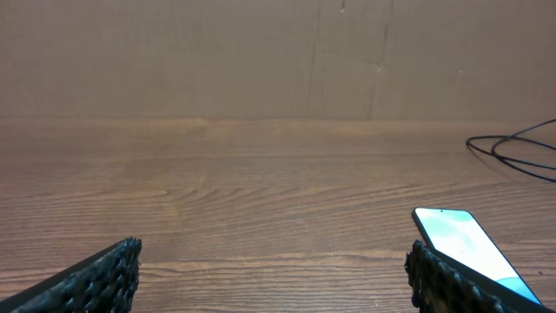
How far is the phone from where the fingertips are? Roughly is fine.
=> 0.32 m
